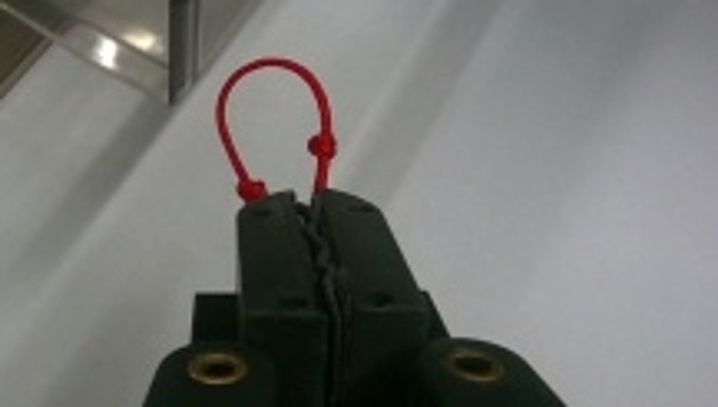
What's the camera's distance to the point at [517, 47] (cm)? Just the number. 24.7
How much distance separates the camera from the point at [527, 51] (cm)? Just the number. 24.7
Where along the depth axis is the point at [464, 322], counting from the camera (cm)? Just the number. 19.9
